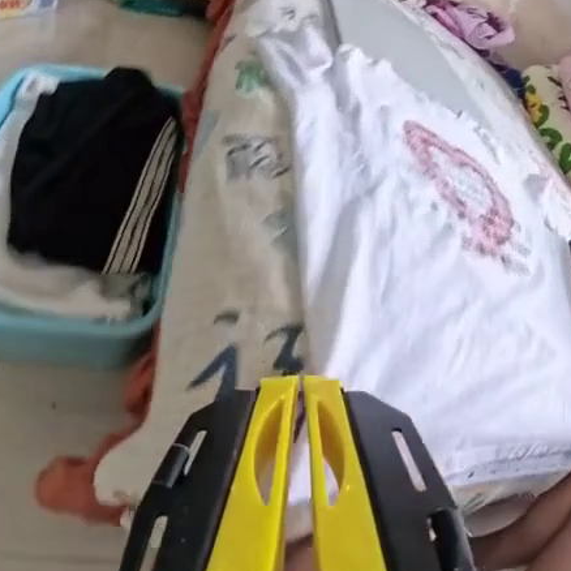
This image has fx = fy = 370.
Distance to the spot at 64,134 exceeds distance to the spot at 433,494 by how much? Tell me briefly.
18.8 inches, approximately.
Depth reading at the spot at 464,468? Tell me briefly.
Around 11.6 inches.
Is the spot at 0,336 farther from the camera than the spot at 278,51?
No
